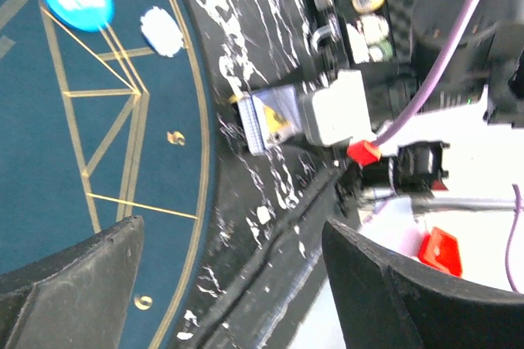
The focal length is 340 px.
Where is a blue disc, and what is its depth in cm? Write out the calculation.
Pixel: (86, 11)
Edge pixels: (53, 13), (113, 13)
Apparent size = 113 - 53 = 60 px
True size ≈ 4.4 cm
Depth = focal length * true size / apparent size = 340 * 4.4 / 60 = 24.9 cm
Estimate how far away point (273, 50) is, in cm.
43.4
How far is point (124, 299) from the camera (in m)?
0.125
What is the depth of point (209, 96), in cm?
34.4
